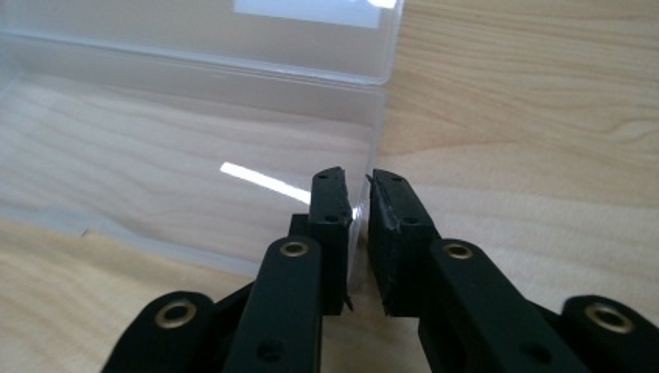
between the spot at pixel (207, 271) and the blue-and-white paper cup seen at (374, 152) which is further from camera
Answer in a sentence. I can't find the blue-and-white paper cup in this picture.
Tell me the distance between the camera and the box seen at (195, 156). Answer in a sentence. Along the camera's viewing axis, the box seen at (195, 156) is 13.3 centimeters out.
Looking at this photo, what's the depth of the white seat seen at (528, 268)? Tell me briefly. No white seat in view, so I can't say.
